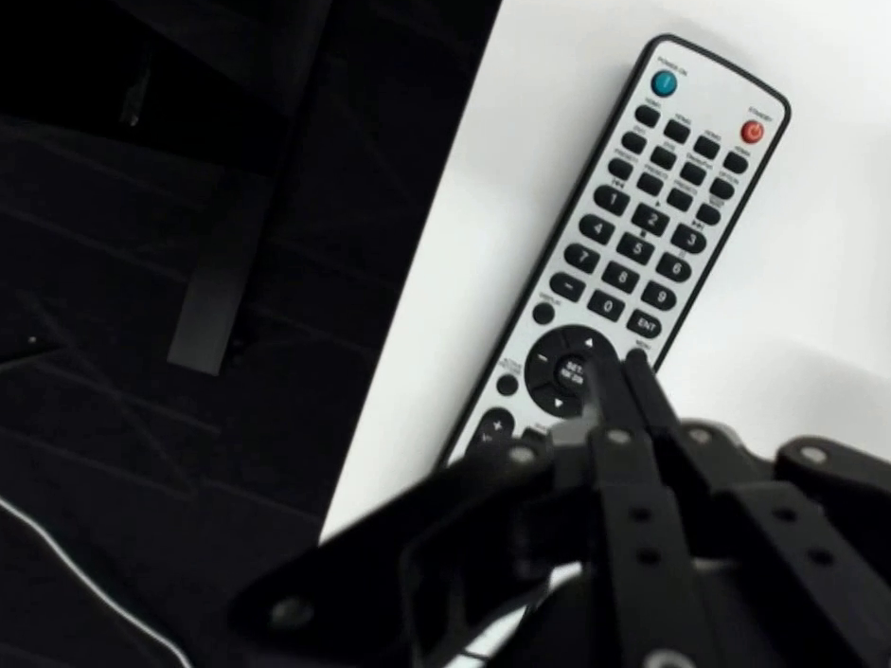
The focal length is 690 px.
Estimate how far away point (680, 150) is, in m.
0.220
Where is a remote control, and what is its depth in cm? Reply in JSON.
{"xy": [697, 124], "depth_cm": 21.9}
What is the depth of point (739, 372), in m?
0.251
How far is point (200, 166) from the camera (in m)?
0.876
